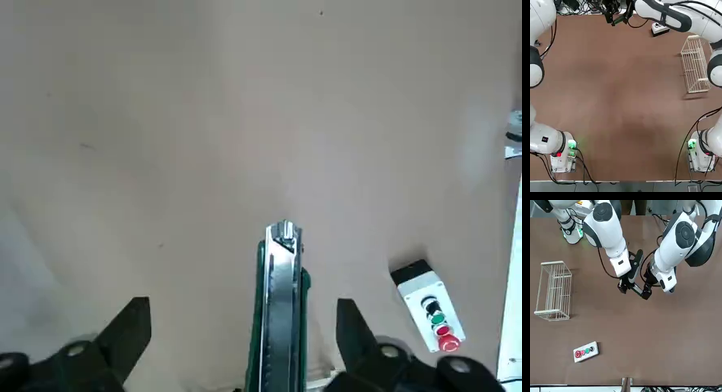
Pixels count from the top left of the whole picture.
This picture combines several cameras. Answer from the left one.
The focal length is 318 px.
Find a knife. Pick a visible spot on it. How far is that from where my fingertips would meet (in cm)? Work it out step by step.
Where the fingertips would meet: pixel (245, 303), depth ≈ 15.6 cm
Knife: pixel (281, 293), depth ≈ 18.7 cm
Ahead = object depth - fingertip depth = 18.7 - 15.6 = 3.1 cm
Right of the fingertips ≈ 2.0 cm
Down from the fingertips ≈ 0.4 cm
Straight-line distance = sqrt(ahead^2 + right^2 + down^2) = sqrt(3.1^2 + 2.0^2 + 0.4^2) = 3.7 cm
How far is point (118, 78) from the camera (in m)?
0.445
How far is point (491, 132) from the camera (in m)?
0.487
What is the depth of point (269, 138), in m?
0.485
